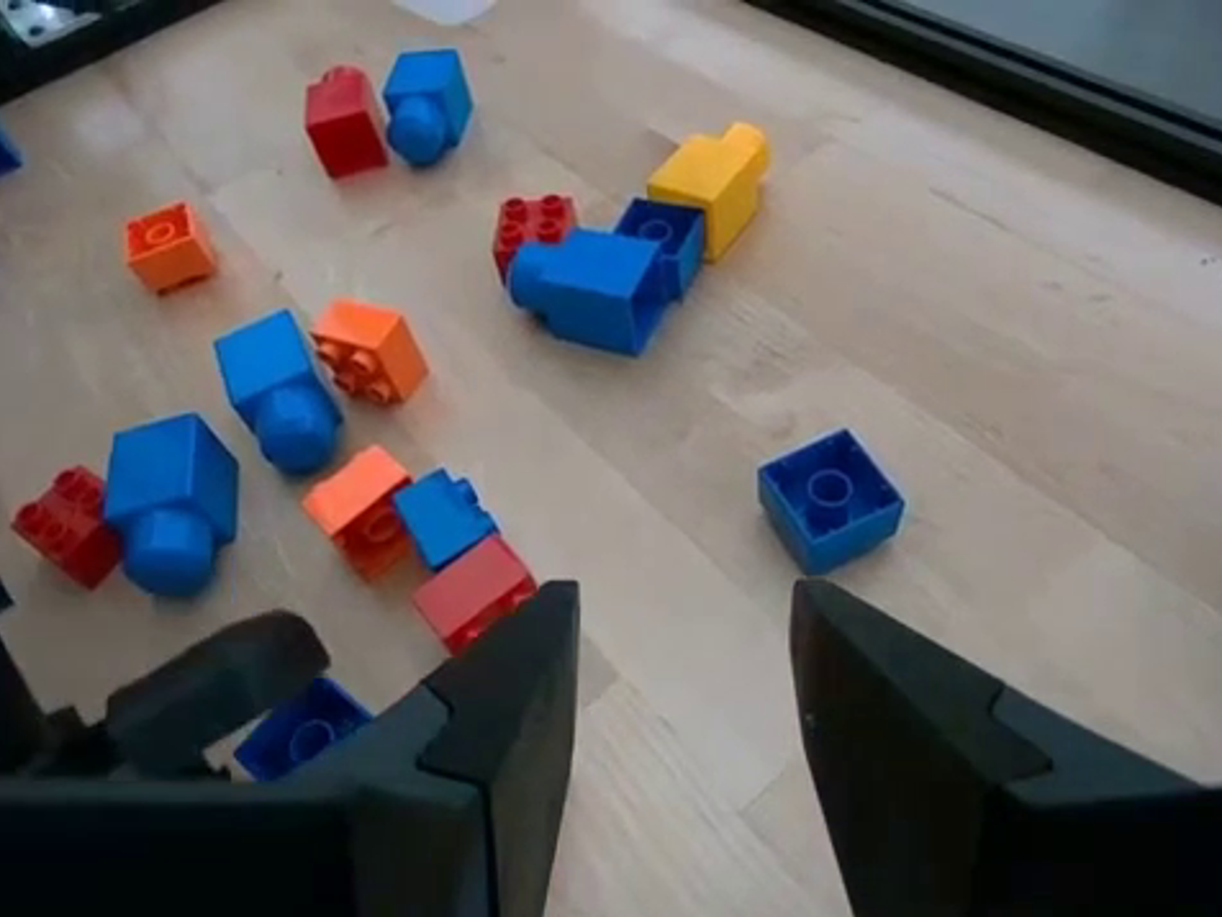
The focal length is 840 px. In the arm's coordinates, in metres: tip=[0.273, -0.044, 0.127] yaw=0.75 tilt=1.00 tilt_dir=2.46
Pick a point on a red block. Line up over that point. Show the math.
Red block: pixel (340, 106)
Going straight down, the gripper lands at: (754, 838)
Error right in the picture ≈ -0.165 m
Error up in the picture ≈ 0.331 m
Picture right, in the arm's axes = (cos(yaw), sin(yaw)) = (cos(0.75), sin(0.75)) = (0.732, 0.682)
Picture up, in the arm's axes = (-sin(yaw), cos(yaw)) = (-0.682, 0.732)
Move = error right · picture right + error up · picture up = -0.165 · (0.732, 0.682) + 0.331 · (-0.682, 0.732) = (-0.347, 0.130) m
New position = tip + move = (0.273, -0.044) + (-0.347, 0.130) = (-0.074, 0.086) m
Length of the move = √((-0.347)² + 0.130²) = 0.371 m
Lined up before moving (within 0.02 m)? 0.371 ≥ 0.02, so no
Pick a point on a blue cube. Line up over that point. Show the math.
Blue cube: pixel (833, 502)
Going straight down, the gripper lands at: (754, 838)
Error right in the picture ≈ 0.033 m
Error up in the picture ≈ 0.088 m
Picture right, in the arm's axes = (cos(yaw), sin(yaw)) = (cos(0.75), sin(0.75)) = (0.732, 0.682)
Picture up, in the arm's axes = (-sin(yaw), cos(yaw)) = (-0.682, 0.732)
Move = error right · picture right + error up · picture up = 0.033 · (0.732, 0.682) + 0.088 · (-0.682, 0.732) = (-0.036, 0.087) m
New position = tip + move = (0.273, -0.044) + (-0.036, 0.087) = (0.237, 0.043) m
Length of the move = √((-0.036)² + 0.087²) = 0.094 m
Lined up before moving (within 0.02 m)? 0.094 ≥ 0.02, so no
